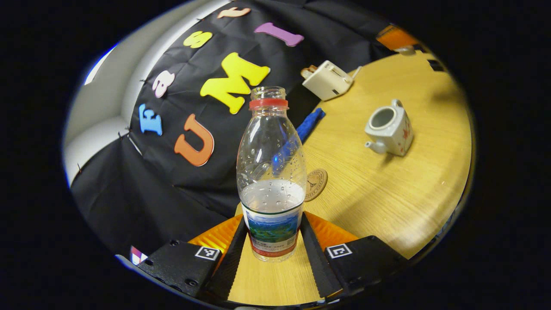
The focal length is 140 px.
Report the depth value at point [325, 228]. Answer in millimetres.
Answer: 101 millimetres
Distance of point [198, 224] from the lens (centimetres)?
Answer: 65.3 centimetres
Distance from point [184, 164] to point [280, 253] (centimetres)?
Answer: 85.1 centimetres
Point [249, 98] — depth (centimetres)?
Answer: 64.2 centimetres
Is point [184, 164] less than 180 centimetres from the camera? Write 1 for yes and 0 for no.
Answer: 1
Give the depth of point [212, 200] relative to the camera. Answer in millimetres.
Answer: 808 millimetres
